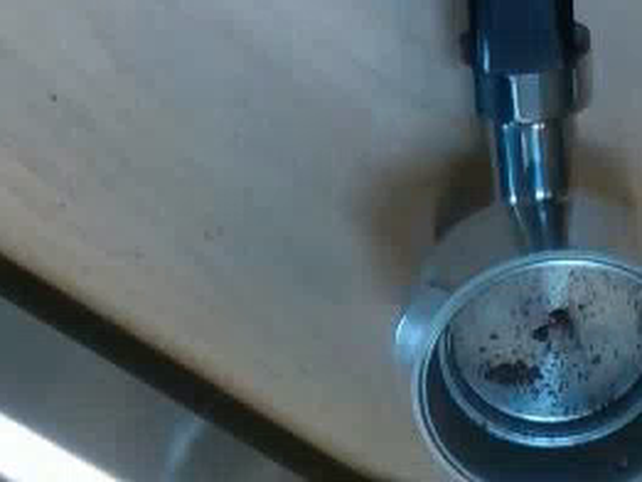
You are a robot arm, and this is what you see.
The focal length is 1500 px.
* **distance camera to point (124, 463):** 32.7 centimeters
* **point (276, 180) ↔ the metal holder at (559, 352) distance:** 7.7 centimeters
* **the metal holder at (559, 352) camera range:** 31.1 centimeters
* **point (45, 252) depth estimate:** 35.6 centimeters
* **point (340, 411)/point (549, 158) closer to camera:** point (549, 158)
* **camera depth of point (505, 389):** 31.5 centimeters
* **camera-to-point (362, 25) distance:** 32.1 centimeters
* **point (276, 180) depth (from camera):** 34.3 centimeters
